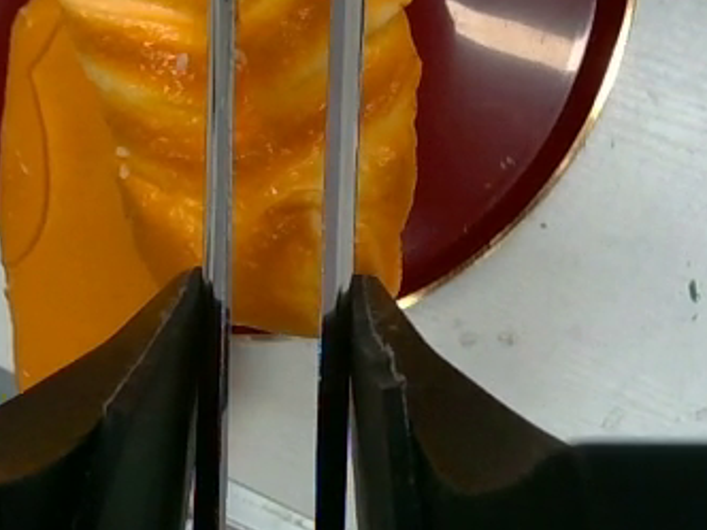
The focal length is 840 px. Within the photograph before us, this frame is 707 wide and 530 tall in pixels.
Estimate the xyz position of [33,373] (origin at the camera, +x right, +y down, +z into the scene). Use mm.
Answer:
(-116, 39, 300)

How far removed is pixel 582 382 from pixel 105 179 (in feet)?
0.662

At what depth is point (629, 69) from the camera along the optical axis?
32.0 cm

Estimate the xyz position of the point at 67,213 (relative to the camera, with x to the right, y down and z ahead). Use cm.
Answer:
(-10.5, -1.9, 30.0)

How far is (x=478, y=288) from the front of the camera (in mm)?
343

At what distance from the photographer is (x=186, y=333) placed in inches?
4.70

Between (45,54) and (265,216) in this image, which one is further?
(45,54)

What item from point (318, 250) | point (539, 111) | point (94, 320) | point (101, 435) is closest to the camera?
point (101, 435)

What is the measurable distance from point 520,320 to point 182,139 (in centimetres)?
18.4

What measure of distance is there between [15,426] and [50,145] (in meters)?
0.242

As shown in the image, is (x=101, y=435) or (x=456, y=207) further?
(x=456, y=207)

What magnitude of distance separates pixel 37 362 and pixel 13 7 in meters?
0.161

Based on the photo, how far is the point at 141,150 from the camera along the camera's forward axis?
207mm

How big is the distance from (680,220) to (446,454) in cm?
27.9

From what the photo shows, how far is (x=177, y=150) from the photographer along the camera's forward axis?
0.670 feet

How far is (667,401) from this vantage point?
33.7 cm

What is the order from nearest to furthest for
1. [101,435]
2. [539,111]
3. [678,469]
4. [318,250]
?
[678,469]
[101,435]
[318,250]
[539,111]

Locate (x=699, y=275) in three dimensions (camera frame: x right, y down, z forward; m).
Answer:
(0.133, 0.004, 0.328)

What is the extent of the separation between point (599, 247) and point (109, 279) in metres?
0.188

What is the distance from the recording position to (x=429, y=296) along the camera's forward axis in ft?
1.137

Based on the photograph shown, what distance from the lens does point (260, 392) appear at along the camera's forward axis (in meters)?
0.364

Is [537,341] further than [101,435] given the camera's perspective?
Yes

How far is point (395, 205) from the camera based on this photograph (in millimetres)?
202
